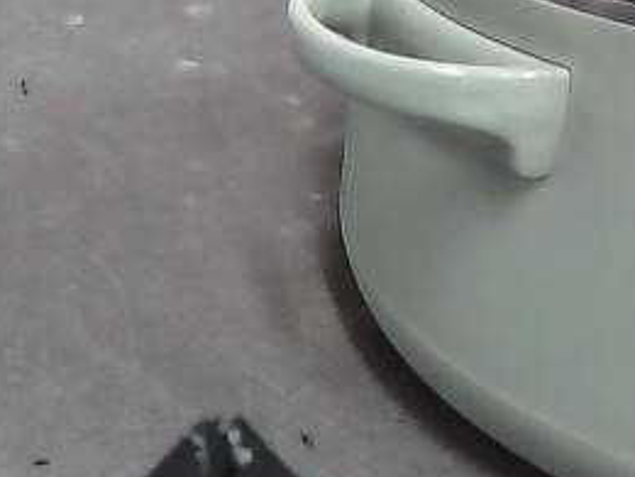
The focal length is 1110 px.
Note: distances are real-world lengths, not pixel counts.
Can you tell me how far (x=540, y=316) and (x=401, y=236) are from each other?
0.047m

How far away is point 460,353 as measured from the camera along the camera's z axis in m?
0.280

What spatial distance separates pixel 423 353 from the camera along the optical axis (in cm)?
29.4

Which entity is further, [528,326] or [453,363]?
[453,363]

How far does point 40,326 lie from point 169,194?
0.092 meters

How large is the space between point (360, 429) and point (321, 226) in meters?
0.109

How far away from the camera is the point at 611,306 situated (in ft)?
0.791

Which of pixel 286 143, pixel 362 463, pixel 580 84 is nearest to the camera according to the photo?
pixel 580 84

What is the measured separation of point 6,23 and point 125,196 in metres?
0.202

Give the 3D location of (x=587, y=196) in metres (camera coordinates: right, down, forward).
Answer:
(0.055, -0.009, 0.233)

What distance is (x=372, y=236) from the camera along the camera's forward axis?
304mm

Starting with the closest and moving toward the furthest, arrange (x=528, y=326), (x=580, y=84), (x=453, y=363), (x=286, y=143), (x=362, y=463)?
(x=580, y=84)
(x=528, y=326)
(x=453, y=363)
(x=362, y=463)
(x=286, y=143)

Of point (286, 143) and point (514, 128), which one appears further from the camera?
point (286, 143)

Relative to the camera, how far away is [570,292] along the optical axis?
24.6cm

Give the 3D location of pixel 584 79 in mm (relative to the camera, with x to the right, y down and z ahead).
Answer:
(52, -31, 224)

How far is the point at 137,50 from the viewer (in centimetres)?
54.6

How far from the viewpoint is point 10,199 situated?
420mm

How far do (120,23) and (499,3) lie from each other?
0.376m

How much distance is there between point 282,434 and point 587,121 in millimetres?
134

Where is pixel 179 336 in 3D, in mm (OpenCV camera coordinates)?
(-44, 31, 350)

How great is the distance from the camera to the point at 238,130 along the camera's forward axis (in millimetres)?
473

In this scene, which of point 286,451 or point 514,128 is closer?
point 514,128

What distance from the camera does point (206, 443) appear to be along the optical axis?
125 mm
